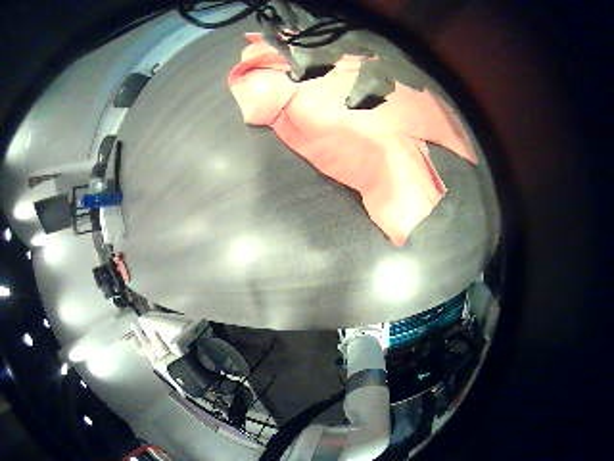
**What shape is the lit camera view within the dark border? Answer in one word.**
Round

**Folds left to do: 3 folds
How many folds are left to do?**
3 folds

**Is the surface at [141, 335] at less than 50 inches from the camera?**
nope

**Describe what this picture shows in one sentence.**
A fisheye view shows a crumpled pinkish-orange cloth on a grey tabletop beneath dark gripper fingers, with a white robot arm and other equipment around the table.

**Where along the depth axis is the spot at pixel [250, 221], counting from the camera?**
10.3 inches

